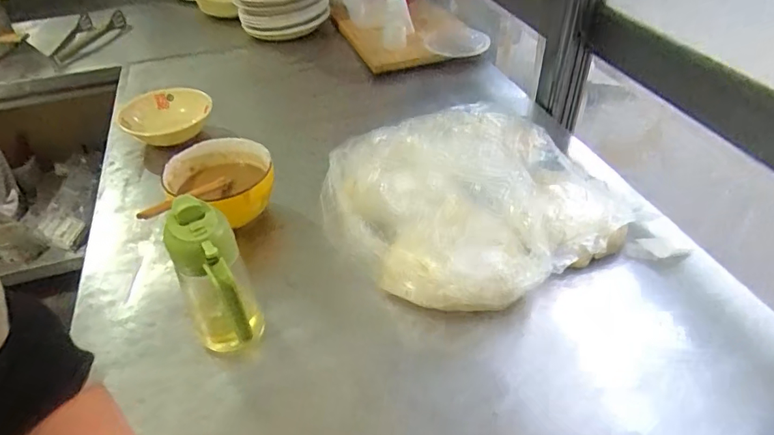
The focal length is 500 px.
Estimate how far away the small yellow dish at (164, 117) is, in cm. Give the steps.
Edges: (116, 121), (213, 105)
Actual size: about 18.3 cm
Apparent size = sqrt((213 - 116)^2 + (121 - 105)^2) = 98 px
Distance = focal length * actual size / apparent size = 500 * 18.3 / 98 = 93.4 cm
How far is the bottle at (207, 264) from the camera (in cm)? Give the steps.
Edges: (181, 195), (239, 349)
Actual size: about 17.3 cm
Apparent size = sqrt((239 - 181)^2 + (349 - 195)^2) = 165 px
Distance = focal length * actual size / apparent size = 500 * 17.3 / 165 = 52.4 cm
